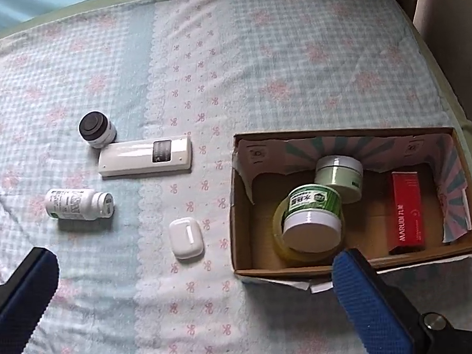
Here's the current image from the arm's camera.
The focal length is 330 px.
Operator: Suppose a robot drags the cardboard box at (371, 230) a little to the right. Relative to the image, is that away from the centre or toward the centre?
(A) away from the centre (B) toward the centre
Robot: (A)
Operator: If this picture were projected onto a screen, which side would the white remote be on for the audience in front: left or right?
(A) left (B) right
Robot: (A)
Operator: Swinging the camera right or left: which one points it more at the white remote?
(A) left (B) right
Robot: (A)
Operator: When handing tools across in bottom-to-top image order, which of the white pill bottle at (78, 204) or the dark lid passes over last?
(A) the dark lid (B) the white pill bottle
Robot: (A)
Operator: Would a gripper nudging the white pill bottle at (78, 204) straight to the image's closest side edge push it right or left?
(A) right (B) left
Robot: (B)
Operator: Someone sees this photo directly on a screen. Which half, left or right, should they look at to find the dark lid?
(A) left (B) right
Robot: (A)
